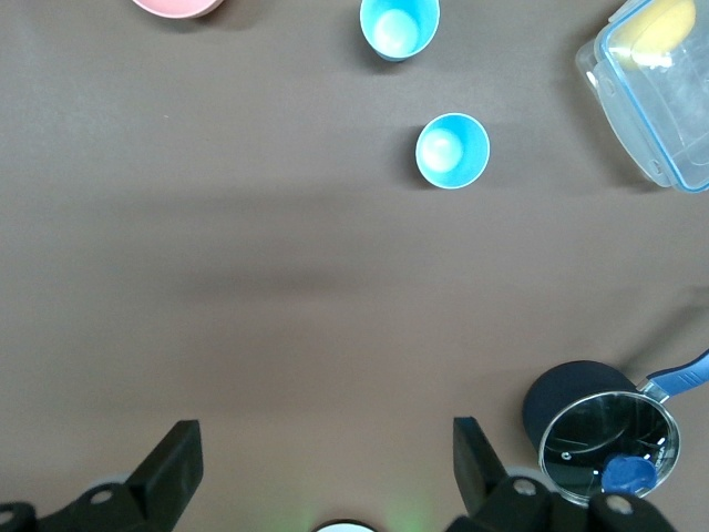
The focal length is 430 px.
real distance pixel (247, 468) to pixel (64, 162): 20 inches
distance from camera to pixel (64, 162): 22 inches
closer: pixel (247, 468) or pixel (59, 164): pixel (59, 164)
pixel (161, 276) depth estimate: 23 inches
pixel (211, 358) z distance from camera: 24 inches
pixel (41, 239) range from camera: 23 inches
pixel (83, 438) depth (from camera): 26 inches
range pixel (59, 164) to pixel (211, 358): 13 inches
